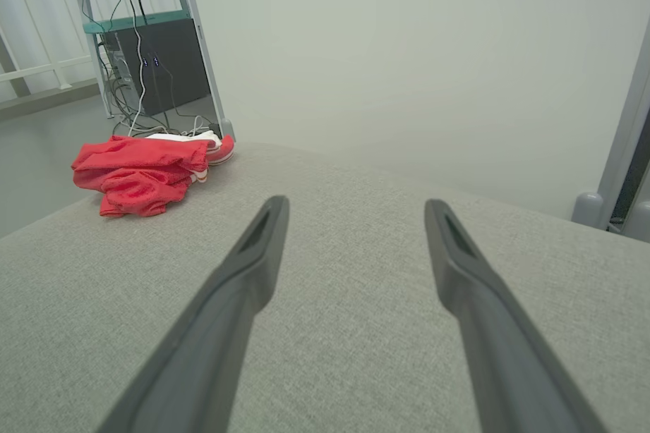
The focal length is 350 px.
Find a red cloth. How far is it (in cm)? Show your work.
Position in the image: (137, 168)
Edges: (74, 173), (191, 179)
Size in the image = √((191 - 74)² + (179 - 173)²) = 117 px
Actual size ≈ 13.7 cm
Distance = focal length · actual size / size in the image = 350 · 13.7 / 117 = 41.0 cm
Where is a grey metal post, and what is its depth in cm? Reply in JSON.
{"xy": [5, 66], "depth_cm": 239.1}
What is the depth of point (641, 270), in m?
0.276
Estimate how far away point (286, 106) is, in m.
0.941
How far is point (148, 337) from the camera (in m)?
0.239
